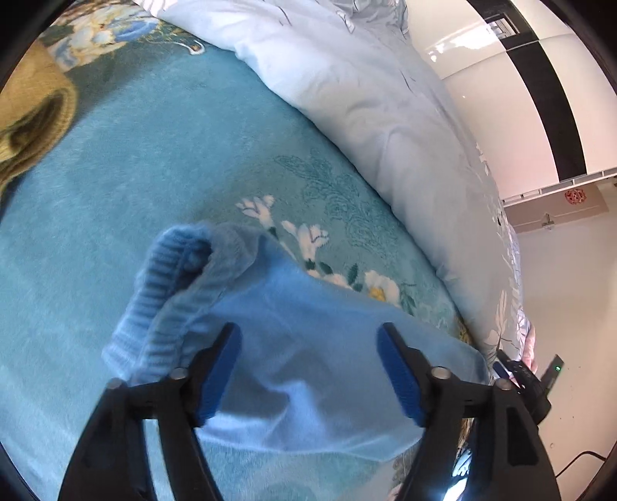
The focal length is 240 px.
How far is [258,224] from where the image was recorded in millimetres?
195

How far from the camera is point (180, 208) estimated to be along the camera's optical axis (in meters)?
0.160

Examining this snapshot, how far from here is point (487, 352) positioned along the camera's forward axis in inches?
14.21

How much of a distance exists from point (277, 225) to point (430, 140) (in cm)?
30.4

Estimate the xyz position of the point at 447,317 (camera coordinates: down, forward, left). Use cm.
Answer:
(8.7, 34.1, -23.4)

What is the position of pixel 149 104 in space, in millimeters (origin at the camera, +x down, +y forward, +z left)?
(-152, 148, 149)

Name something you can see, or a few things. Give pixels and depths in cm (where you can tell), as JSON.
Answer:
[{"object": "light blue knit sweater", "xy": [301, 347], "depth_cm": 17.6}, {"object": "tan knit garment", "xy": [34, 119]}, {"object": "teal floral bedspread", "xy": [154, 173], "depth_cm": 14.9}]

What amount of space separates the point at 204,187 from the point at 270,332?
0.412ft

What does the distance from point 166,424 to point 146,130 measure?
0.706 ft

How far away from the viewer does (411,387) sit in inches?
2.83

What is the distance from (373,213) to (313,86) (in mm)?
176

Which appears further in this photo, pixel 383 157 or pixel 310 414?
pixel 383 157

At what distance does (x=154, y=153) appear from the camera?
0.494 ft

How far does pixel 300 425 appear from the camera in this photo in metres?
0.154

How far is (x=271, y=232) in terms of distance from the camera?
0.657 ft

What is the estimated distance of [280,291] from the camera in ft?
0.566

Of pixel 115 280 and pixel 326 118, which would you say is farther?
pixel 326 118

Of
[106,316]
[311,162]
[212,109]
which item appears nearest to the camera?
[106,316]
